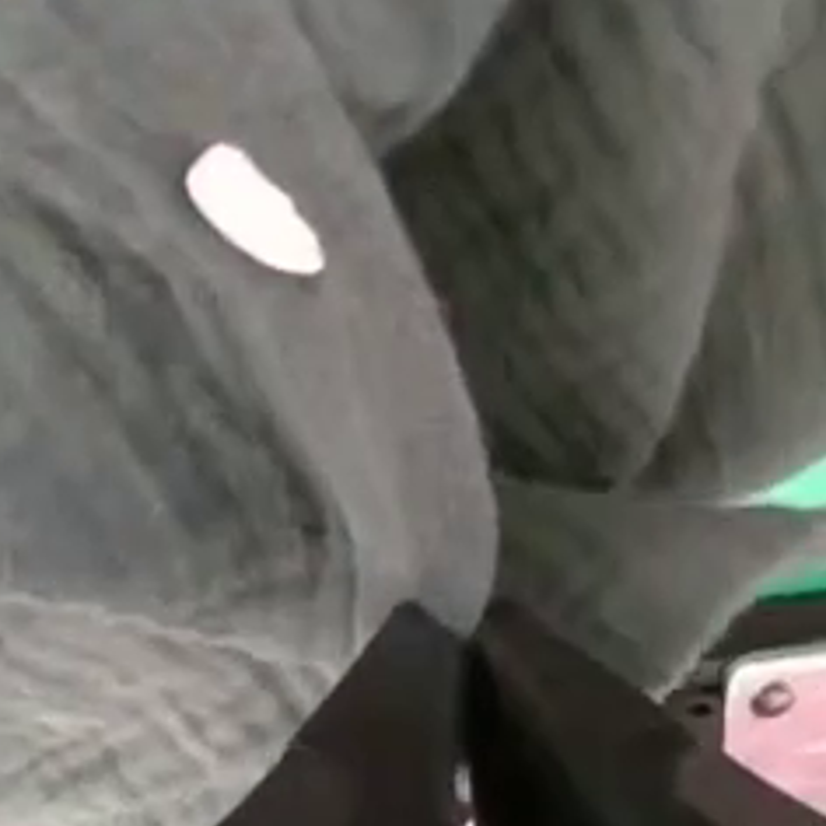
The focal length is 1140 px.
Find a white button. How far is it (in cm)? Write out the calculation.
Pixel: (246, 204)
Edges: (197, 159), (314, 275)
Apparent size = √((314 - 197)² + (275 - 159)²) = 165 px
Physical size ≈ 1.4 cm
Distance = focal length · physical size / apparent size = 1140 · 1.4 / 165 = 9.7 cm
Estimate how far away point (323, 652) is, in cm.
12.2
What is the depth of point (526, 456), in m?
0.125
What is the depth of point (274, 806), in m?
0.067
